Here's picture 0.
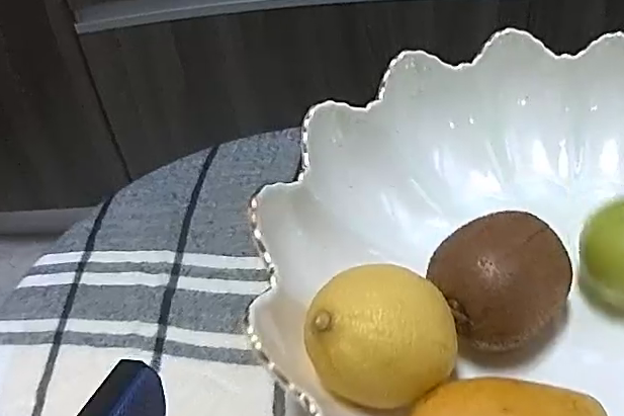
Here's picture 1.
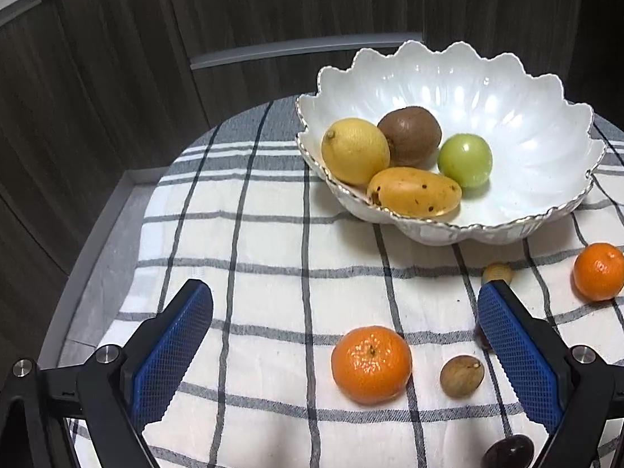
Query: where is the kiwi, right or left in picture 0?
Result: Right.
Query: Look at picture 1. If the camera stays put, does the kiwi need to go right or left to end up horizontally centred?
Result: Left.
